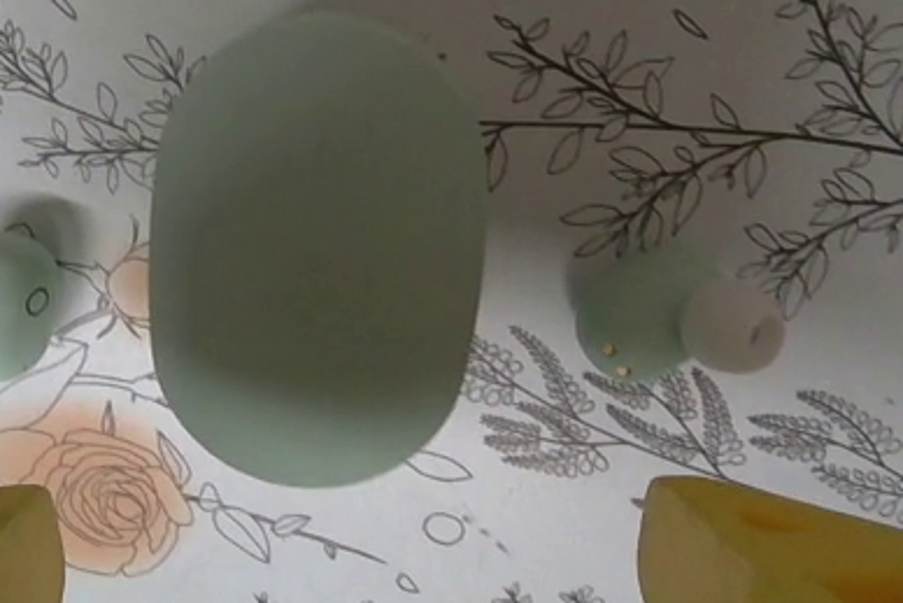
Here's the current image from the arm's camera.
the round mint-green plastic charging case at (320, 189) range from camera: 10 cm
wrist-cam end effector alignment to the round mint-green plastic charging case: left by 0 cm / up by 3 cm
